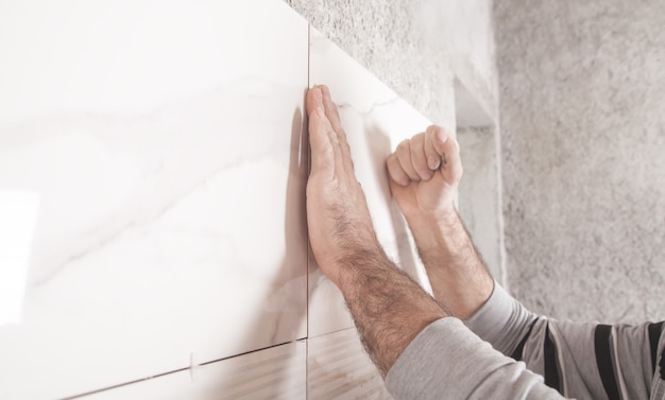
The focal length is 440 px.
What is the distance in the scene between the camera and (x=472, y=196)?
2.18 meters

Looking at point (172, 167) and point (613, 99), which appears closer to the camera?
point (172, 167)

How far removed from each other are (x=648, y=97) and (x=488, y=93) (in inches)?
27.9

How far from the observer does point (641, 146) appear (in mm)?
1974

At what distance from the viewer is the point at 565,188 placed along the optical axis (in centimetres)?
211

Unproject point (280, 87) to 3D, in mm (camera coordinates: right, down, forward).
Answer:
(-66, -145, 567)

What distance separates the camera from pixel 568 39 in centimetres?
217

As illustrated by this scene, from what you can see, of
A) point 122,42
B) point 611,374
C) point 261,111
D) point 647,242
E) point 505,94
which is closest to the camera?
point 122,42

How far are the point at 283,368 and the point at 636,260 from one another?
1970 mm

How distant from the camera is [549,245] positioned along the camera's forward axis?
6.92ft

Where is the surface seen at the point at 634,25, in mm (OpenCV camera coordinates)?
(1401, -808, 2041)

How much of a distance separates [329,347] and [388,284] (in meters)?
0.16

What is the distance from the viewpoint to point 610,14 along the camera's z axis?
82.4 inches

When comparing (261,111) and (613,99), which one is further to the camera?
(613,99)

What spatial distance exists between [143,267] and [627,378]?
2.67 feet

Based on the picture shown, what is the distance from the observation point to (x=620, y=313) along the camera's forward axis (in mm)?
1932

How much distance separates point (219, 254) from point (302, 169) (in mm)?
202

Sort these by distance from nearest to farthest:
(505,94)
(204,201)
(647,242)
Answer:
1. (204,201)
2. (647,242)
3. (505,94)

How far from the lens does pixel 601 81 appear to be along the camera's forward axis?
6.83 ft

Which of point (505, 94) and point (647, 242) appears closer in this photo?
point (647, 242)

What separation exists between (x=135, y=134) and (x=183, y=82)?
3.0 inches

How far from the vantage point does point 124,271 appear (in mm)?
362

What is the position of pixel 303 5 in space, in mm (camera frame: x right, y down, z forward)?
(-43, -288, 651)
